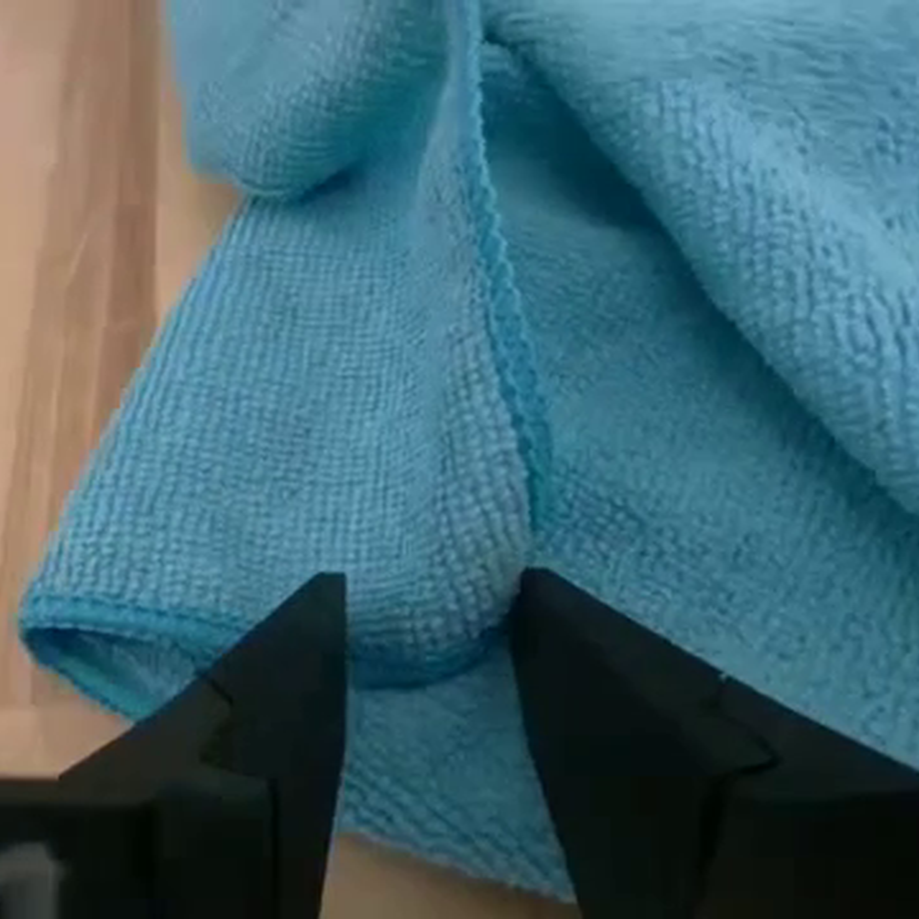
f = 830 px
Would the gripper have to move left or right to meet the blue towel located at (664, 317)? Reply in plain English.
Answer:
Right, that's it.
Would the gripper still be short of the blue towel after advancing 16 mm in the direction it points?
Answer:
yes
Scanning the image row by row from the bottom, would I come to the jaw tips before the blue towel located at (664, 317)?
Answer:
Yes.
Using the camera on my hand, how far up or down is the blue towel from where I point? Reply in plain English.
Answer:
Go 30 mm up.
